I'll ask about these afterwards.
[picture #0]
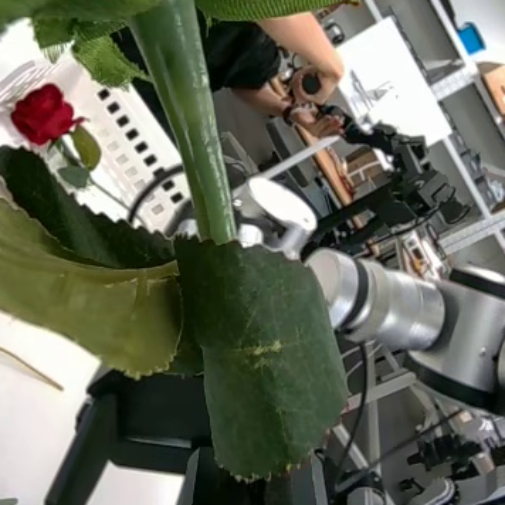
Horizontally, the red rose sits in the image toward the left.
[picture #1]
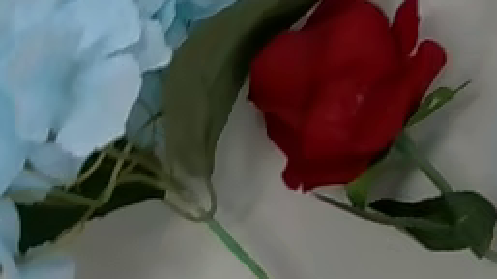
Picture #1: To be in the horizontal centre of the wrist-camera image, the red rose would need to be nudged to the left.
